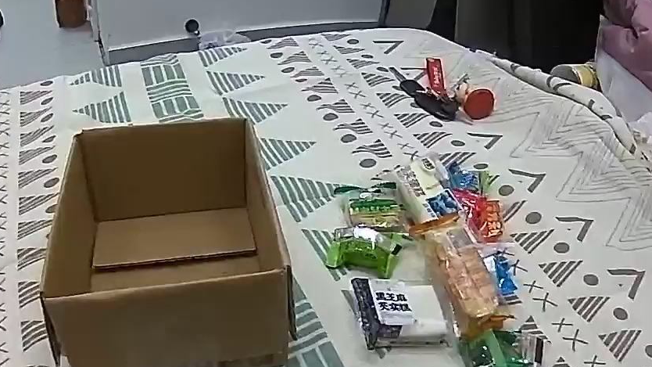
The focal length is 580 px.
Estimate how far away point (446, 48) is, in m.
0.809
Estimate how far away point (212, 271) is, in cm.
47.5
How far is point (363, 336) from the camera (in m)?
0.443
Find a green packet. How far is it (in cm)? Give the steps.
Pixel: (356, 245)
Edges: (328, 244), (397, 257)
Size in pixels = √((397 - 328)² + (257 - 244)²) = 70 px
Actual size ≈ 6.0 cm
Distance from the camera = focal length · actual size / size in pixels = 580 · 6.0 / 70 = 49.7 cm
